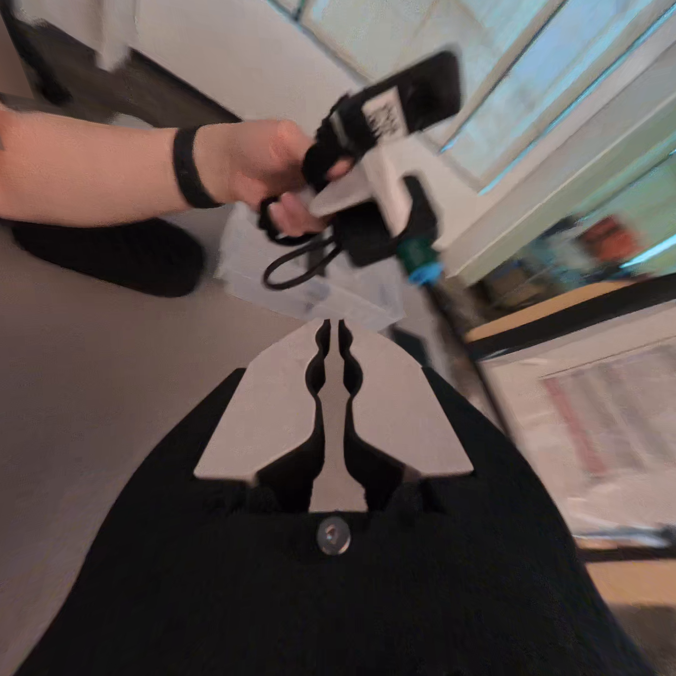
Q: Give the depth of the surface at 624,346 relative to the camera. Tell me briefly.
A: The surface at 624,346 has a depth from the camera of 34.9 cm.
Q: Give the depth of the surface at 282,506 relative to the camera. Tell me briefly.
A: The surface at 282,506 has a depth from the camera of 30.8 cm.
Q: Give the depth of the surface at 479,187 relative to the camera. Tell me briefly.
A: The surface at 479,187 has a depth from the camera of 304.1 cm.
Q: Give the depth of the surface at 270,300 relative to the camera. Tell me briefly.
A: The surface at 270,300 has a depth from the camera of 43.5 cm.
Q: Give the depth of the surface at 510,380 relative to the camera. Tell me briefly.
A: The surface at 510,380 has a depth from the camera of 40.6 cm.
